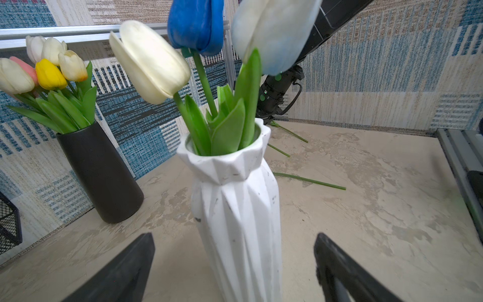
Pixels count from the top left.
Q: Does reaching the white tulip at pixel (156, 67) mean moving the hand left or right?
a. right
b. left
A: b
Q: sideways offset the black vase at pixel (114, 193) vs gripper
a. 25.7 cm to the left
b. 25.7 cm to the right
A: a
Q: How far would the fingers have to move in a straight line to touch the white faceted vase at pixel (235, 205)?
a. 10.5 cm
b. 5.3 cm
c. 2.7 cm
A: c
Q: How far must the end effector move forward until its tips are level with the white tulip at pixel (156, 67)?
a. 0.9 cm
b. 8.8 cm
c. 1.9 cm
d. 4.0 cm
A: d
